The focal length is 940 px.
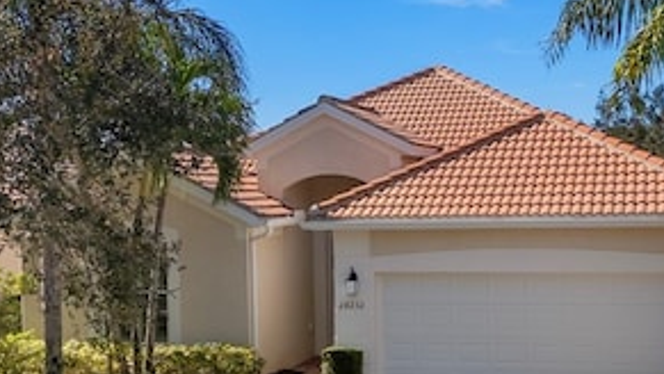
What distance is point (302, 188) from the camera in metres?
21.6

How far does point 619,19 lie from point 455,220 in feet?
13.9

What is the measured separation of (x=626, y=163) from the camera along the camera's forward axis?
16.0 metres

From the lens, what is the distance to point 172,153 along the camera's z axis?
12.6 meters

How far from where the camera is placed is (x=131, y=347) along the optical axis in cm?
1587

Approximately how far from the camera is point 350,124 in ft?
66.2

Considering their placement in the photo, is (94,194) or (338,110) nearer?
(94,194)

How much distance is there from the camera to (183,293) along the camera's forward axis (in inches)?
710

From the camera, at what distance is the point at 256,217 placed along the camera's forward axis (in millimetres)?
17198

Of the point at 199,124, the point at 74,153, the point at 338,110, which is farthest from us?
the point at 338,110

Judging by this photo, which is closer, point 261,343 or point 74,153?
point 74,153

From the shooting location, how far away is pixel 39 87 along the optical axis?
10333mm

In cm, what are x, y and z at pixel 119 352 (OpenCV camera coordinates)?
(-344, 270, 1541)

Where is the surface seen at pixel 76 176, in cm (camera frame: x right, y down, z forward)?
(-300, -11, 1133)

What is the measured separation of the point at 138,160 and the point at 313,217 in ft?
14.3

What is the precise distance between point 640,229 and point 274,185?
341 inches

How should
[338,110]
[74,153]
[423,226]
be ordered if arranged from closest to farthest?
[74,153] → [423,226] → [338,110]

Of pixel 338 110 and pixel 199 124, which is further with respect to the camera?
pixel 338 110

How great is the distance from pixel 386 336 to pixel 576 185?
13.5 feet

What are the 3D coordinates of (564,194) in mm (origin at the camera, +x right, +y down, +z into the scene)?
(3838, 134, 15294)

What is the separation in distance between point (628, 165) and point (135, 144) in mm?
8489

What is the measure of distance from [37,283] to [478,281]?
7.04 meters

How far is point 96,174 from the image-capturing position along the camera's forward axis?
11.6 metres
